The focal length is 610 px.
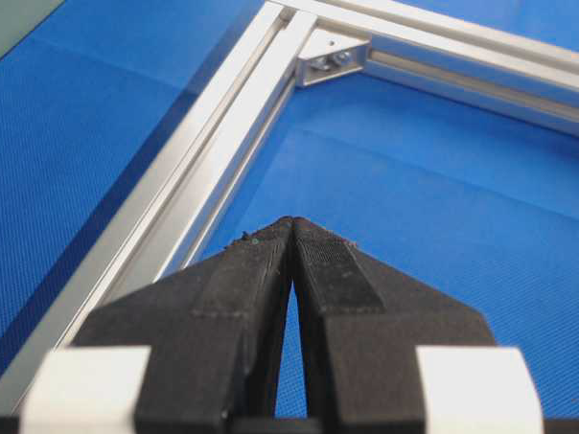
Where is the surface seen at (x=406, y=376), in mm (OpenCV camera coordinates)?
(13, 17, 66)

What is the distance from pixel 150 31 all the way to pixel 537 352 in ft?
0.83

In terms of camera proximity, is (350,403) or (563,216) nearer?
(350,403)

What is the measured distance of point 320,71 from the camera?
0.31 metres

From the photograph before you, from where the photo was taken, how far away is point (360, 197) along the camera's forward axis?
0.28 m

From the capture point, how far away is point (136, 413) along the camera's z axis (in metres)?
0.06

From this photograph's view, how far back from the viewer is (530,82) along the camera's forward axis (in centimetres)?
29.6

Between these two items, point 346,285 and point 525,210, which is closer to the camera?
point 346,285

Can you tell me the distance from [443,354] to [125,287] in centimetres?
15.8

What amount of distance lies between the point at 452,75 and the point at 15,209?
21.8 cm

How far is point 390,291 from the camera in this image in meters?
0.09

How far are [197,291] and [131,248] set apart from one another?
134 mm

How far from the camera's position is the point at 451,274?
0.25m

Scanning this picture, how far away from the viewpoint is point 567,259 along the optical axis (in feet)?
0.86

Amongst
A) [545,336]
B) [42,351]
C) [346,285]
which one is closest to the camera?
[346,285]

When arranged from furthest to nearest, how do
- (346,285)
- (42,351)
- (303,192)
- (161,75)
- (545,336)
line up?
(161,75) → (303,192) → (545,336) → (42,351) → (346,285)

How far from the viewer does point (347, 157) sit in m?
0.29

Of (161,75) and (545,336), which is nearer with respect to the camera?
(545,336)

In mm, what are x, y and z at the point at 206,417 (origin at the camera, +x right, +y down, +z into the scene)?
(-8, 20, 61)

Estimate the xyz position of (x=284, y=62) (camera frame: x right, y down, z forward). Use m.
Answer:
(-0.002, -0.072, 0.285)

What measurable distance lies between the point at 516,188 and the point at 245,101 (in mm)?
132

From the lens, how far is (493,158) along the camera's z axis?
295mm

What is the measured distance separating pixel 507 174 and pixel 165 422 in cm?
26.0
